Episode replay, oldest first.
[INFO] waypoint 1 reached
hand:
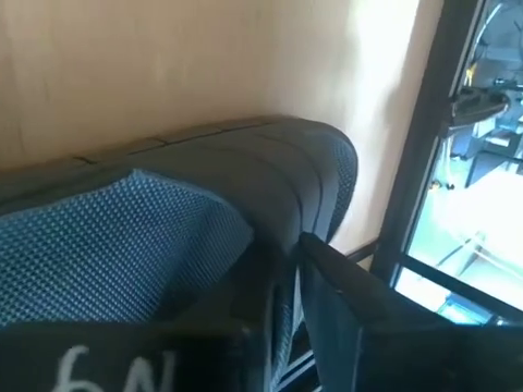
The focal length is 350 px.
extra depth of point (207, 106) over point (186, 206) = 2.7 cm.
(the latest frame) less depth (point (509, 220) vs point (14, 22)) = Point (14, 22).
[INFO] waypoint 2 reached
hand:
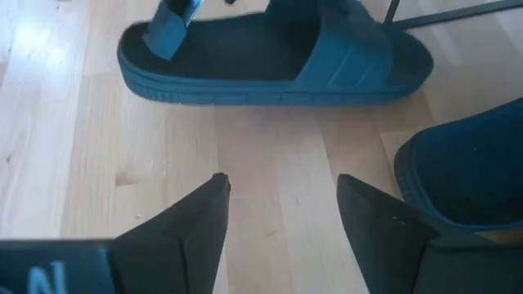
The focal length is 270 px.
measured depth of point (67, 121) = 26.7 cm.
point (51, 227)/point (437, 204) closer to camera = Point (437, 204).
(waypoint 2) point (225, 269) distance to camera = 20.0 cm.
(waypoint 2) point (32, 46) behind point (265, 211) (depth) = 10.2 cm.
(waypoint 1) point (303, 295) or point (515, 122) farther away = Point (515, 122).
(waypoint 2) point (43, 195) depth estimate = 24.0 cm.
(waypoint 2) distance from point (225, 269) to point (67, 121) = 21.7 cm.
